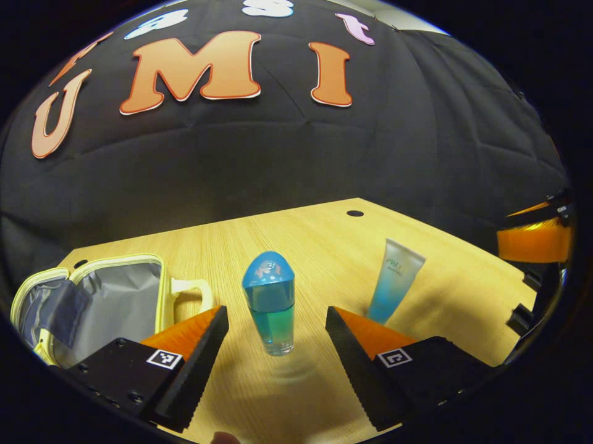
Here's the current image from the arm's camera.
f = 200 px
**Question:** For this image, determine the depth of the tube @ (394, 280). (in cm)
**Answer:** Roughly 17.7 cm from the viewpoint.

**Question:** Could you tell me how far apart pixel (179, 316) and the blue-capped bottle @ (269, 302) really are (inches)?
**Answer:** approx 8.1 in

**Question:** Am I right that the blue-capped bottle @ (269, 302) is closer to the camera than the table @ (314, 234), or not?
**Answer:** Yes.

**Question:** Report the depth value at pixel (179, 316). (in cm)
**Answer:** Estimated at 22.2 cm.

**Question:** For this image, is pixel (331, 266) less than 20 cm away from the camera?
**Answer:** No.

